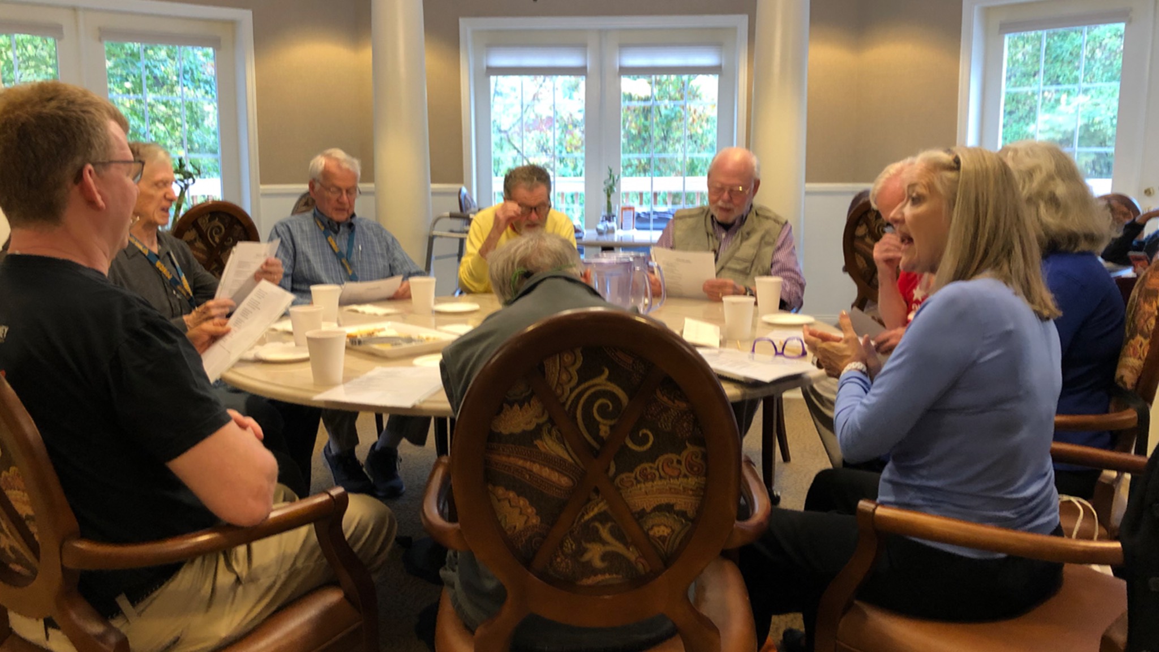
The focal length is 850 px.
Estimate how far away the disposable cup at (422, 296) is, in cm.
257.2
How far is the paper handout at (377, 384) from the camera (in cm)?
164.3
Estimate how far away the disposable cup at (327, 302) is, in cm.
230.3
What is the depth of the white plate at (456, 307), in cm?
258.8
